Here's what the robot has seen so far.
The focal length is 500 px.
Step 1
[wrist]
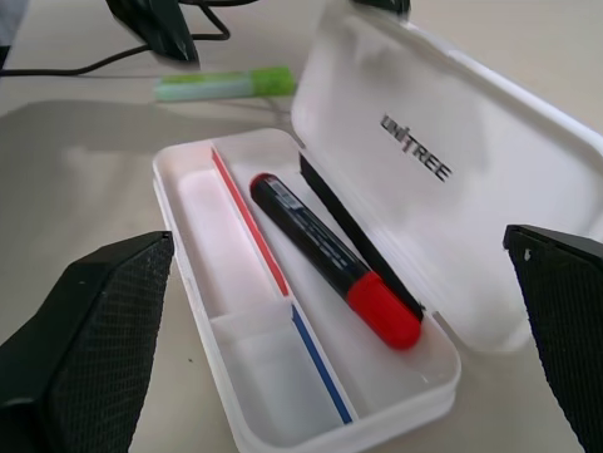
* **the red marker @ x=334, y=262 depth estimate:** 21.9 centimeters
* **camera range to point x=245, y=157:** 29.7 centimeters
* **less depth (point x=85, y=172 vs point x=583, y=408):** point x=583, y=408
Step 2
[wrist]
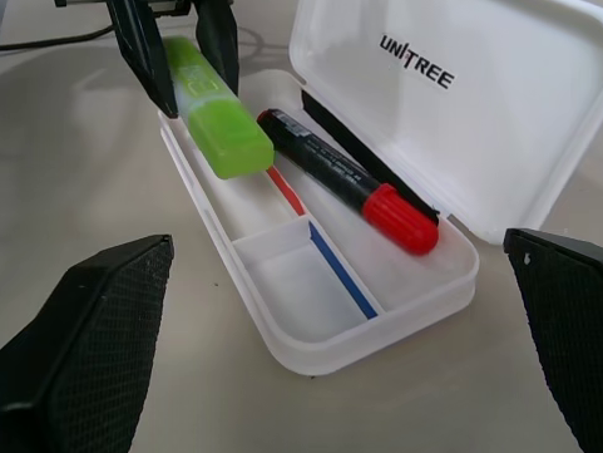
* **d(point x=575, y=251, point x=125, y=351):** 7.4 centimeters
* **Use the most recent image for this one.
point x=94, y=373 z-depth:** 6.6 centimeters
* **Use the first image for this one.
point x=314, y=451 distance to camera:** 15.6 centimeters
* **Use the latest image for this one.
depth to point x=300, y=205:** 21.7 centimeters
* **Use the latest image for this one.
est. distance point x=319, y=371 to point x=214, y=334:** 4.4 centimeters
